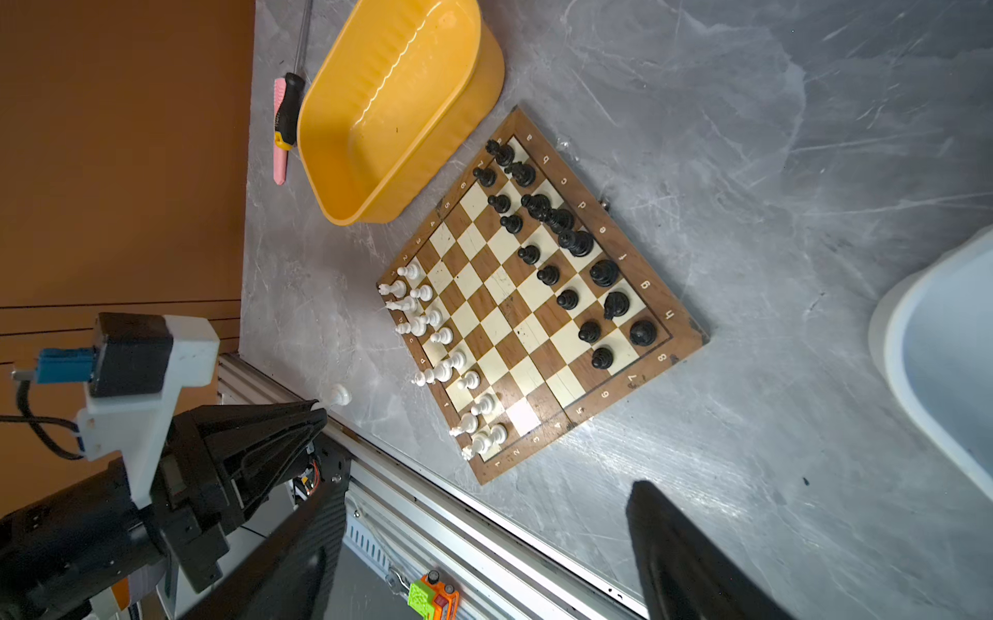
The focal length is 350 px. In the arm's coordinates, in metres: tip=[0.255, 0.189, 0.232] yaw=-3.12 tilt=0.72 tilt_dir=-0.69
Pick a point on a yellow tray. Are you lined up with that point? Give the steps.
Yellow tray: pixel (387, 107)
Going straight down, the gripper lands at: (629, 366)
Gap right in the image ≈ -0.271 m
Gap up in the image ≈ 0.259 m
Image right, in the arm's axes = (cos(yaw), sin(yaw)) = (cos(-3.12), sin(-3.12)) = (-1.000, -0.022)
Image up, in the arm's axes = (-sin(yaw), cos(yaw)) = (0.022, -1.000)
Move = gap right * image right + gap up * image up = -0.271 * (-1.000, -0.022) + 0.259 * (0.022, -1.000) = (0.277, -0.253) m
Target = tip + move = (0.255, 0.189) + (0.277, -0.253) = (0.532, -0.064) m
Length of the move = sqrt(0.277^2 + (-0.253)^2) = 0.375 m
Lined up (within 0.02 m)? 0.375 >= 0.02, so no
